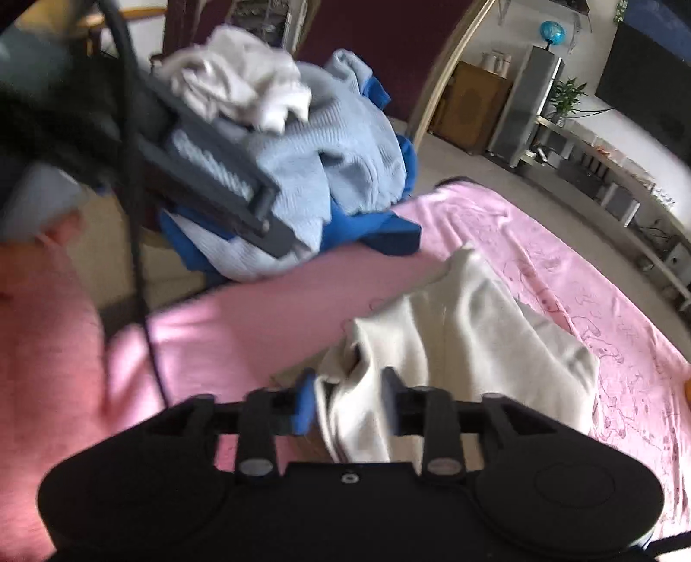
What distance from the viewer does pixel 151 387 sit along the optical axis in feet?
0.571

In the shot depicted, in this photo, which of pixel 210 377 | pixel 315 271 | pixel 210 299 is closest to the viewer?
pixel 210 377

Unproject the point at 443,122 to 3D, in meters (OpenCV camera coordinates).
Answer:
(0.677, -1.297, 2.046)

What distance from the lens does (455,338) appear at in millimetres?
207

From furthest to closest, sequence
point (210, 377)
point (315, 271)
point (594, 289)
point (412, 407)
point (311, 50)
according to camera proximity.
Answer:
point (311, 50)
point (594, 289)
point (315, 271)
point (210, 377)
point (412, 407)

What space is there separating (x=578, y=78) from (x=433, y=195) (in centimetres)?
222.1

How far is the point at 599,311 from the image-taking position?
0.373 m

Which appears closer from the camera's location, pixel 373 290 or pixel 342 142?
pixel 342 142

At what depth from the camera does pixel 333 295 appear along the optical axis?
0.912ft

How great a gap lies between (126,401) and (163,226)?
144 millimetres

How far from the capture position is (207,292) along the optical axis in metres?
0.248

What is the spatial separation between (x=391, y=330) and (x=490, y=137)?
237.9 cm

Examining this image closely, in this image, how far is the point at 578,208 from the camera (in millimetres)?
1820

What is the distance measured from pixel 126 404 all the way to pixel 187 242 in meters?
0.134

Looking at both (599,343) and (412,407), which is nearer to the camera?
(412,407)

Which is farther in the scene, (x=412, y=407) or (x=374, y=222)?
(x=374, y=222)

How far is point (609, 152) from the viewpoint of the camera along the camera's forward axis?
1.457 metres

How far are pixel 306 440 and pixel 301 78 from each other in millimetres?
300

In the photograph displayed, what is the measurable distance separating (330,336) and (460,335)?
99mm

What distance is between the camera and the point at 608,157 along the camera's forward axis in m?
1.457

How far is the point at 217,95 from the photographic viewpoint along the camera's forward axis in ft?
0.621

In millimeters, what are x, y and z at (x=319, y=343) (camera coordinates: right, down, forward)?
(-24, 34, 242)

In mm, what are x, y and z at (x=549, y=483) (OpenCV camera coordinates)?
(38, 35, 45)
